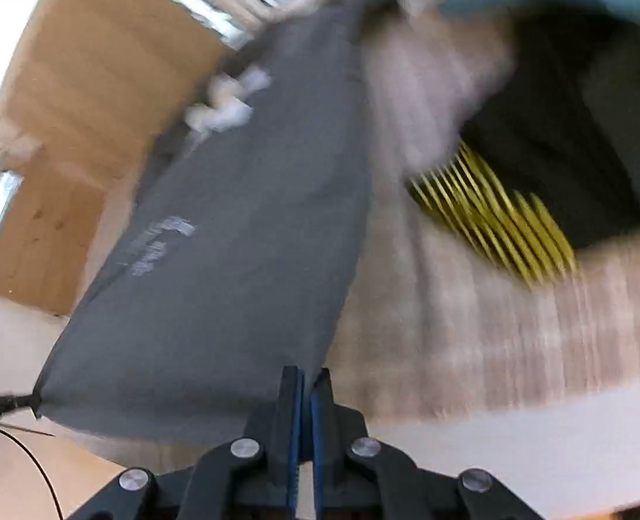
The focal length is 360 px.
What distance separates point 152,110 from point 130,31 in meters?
0.182

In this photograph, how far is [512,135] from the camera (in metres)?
0.242

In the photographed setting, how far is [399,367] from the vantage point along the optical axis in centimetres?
26.1

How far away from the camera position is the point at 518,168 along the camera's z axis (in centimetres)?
23.4

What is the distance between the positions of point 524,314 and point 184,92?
25.97 inches

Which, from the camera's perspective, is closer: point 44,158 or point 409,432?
point 409,432

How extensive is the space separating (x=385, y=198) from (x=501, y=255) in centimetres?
12.8

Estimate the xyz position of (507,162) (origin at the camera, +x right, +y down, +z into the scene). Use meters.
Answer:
(0.143, -0.076, 0.241)

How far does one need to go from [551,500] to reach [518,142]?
0.832 ft

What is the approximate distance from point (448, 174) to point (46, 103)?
790 millimetres

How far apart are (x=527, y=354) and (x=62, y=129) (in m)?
0.898

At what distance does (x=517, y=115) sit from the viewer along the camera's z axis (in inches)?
9.56

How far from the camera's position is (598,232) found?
18.5 centimetres

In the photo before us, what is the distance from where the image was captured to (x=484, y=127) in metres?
0.263

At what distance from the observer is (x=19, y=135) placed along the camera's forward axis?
0.597 m

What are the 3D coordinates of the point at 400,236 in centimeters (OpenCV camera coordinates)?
(6.9, -2.0, 30.4)

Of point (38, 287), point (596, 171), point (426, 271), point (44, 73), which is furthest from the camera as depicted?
point (38, 287)

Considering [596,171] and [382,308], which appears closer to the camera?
[596,171]

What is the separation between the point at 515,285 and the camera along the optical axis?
22.8cm

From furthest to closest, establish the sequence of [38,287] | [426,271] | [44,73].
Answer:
[38,287], [44,73], [426,271]

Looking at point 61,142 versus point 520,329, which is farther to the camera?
point 61,142

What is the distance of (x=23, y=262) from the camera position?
671 millimetres

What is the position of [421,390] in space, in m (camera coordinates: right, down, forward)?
(0.075, 0.094, 0.243)
